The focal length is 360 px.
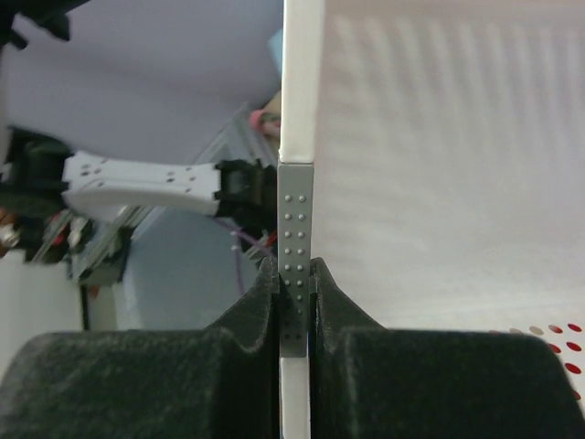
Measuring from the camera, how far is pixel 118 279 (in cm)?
95.4

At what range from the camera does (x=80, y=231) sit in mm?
961

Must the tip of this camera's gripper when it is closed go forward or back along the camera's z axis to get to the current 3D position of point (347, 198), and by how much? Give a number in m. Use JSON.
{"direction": "forward", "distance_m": 0.045}

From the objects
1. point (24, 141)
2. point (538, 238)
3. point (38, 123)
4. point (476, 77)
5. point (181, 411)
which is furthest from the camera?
point (38, 123)

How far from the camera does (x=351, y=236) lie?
0.201 metres

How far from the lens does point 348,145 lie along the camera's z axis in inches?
7.16

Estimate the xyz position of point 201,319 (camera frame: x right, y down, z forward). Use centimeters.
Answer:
(-18.9, 18.6, 69.9)

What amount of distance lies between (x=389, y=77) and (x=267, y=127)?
0.523 meters

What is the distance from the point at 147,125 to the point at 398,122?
0.680 meters

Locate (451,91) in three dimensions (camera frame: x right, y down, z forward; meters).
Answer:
(0.073, -0.064, 0.171)

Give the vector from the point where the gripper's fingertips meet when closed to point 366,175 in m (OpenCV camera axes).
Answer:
(0.037, -0.042, 0.039)

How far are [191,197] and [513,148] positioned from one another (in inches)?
15.79

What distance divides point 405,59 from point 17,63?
0.659m

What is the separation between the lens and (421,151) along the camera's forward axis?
0.606 ft

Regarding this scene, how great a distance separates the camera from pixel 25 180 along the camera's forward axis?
0.419 metres

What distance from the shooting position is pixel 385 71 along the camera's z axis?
0.547 ft

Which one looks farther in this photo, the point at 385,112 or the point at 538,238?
the point at 538,238

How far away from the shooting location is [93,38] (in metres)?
0.574

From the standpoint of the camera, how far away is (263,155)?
70.2 cm

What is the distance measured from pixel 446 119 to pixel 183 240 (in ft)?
2.349

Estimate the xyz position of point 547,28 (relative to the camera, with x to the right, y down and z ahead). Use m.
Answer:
(0.111, -0.088, 0.159)

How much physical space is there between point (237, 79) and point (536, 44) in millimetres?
648

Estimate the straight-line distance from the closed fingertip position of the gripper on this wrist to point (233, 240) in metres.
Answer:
0.564

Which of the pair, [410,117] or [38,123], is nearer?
[410,117]

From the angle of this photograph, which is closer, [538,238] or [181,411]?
[181,411]

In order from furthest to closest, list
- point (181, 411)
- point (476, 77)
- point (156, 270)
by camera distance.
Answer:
point (156, 270) > point (476, 77) > point (181, 411)

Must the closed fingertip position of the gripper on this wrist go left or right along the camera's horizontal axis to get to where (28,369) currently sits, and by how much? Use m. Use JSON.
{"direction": "left", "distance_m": 0.024}
